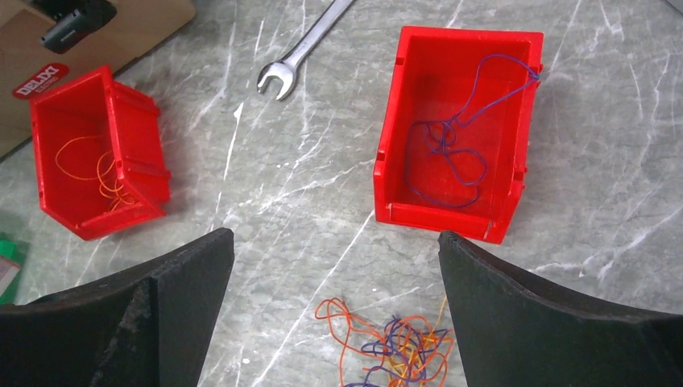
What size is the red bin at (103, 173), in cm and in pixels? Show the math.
Real span ≈ 18.8 cm
Opposite edges: (85, 75), (112, 232)
Span in the image = √((112 - 85)² + (232 - 75)²) = 159 px
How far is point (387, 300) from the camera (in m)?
0.37
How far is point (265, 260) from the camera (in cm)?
40.7
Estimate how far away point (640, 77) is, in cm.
33.5
